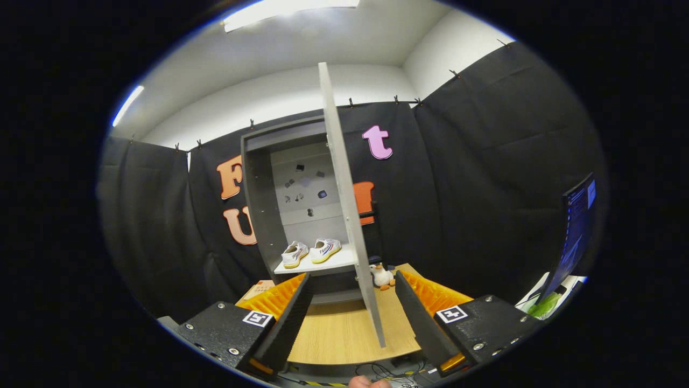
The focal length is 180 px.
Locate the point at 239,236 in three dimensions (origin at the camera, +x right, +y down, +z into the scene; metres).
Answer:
(-0.785, 0.288, 1.060)

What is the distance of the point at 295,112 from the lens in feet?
4.211

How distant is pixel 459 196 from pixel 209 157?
1904mm

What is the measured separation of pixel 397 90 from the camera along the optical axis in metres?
1.508

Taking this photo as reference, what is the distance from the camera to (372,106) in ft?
3.899

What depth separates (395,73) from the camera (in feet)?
5.052

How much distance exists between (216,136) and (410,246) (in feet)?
6.291

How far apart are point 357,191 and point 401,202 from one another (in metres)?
0.316

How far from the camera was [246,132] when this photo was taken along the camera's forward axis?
1092mm

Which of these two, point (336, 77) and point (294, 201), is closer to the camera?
point (294, 201)

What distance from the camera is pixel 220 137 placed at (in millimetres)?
1071

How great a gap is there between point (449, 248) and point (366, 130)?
3.850 ft

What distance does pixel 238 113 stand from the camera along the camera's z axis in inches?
47.14

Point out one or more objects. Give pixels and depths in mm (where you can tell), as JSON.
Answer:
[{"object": "shoe cabinet", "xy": [258, 205], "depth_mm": 670}, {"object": "toy duck", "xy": [382, 277], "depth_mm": 851}, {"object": "wooden bench", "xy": [334, 334]}, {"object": "open cabinet door", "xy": [347, 215]}]

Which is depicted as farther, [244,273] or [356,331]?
[244,273]

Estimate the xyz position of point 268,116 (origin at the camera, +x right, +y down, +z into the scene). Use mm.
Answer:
(-708, -844, 1246)

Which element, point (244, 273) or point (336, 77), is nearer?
point (244, 273)

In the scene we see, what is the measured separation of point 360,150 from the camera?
3.833ft
